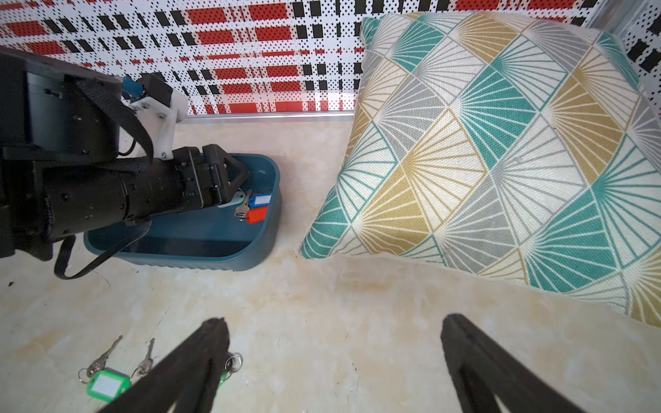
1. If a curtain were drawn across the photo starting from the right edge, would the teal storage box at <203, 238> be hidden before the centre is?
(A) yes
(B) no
(B)
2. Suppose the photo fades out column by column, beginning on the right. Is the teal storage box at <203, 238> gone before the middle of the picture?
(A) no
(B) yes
(A)
